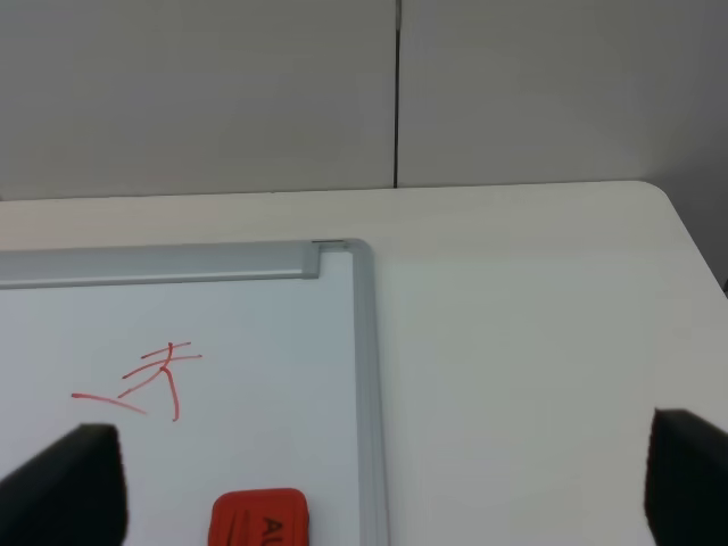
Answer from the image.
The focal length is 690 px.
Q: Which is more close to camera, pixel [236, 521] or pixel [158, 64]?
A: pixel [236, 521]
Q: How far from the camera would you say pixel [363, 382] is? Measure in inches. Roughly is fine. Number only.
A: 20
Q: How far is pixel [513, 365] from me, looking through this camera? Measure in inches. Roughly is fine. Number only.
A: 20
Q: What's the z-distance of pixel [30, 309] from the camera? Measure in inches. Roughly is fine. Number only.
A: 22
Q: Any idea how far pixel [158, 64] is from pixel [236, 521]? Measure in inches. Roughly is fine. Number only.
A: 14
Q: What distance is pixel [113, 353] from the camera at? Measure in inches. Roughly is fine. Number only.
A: 20
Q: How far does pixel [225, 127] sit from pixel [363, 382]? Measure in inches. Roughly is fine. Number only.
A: 10
